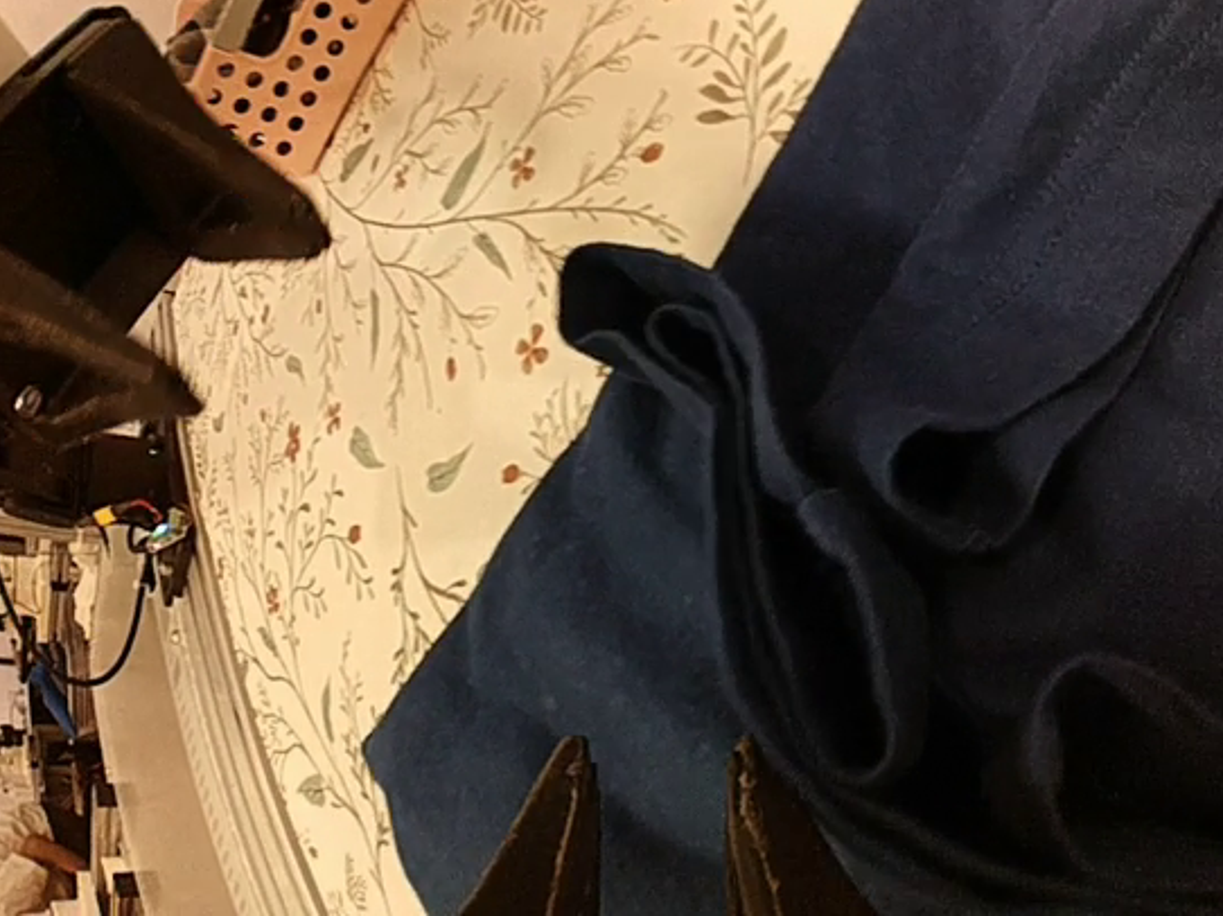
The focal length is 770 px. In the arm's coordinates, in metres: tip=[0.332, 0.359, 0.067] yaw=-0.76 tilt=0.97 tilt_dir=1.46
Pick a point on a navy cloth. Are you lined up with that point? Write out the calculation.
Navy cloth: pixel (957, 492)
Going straight down, the gripper lands at: (659, 764)
Offset right in the image ≈ 0.034 m
Offset up in the image ≈ 0.035 m
Image right, in the arm's axes = (cos(yaw), sin(yaw)) = (cos(-0.76), sin(-0.76)) = (0.725, -0.689)
Image up, in the arm's axes = (-sin(yaw), cos(yaw)) = (0.689, 0.725)
Move = offset right * image right + offset up * image up = 0.034 * (0.725, -0.689) + 0.035 * (0.689, 0.725) = (0.049, 0.002) m
New position = tip + move = (0.332, 0.359) + (0.049, 0.002) = (0.381, 0.361) m
Distance to move = sqrt(0.049^2 + 0.002^2) = 0.049 m
Lined up (within 0.02 m)? 0.049 >= 0.02, so no
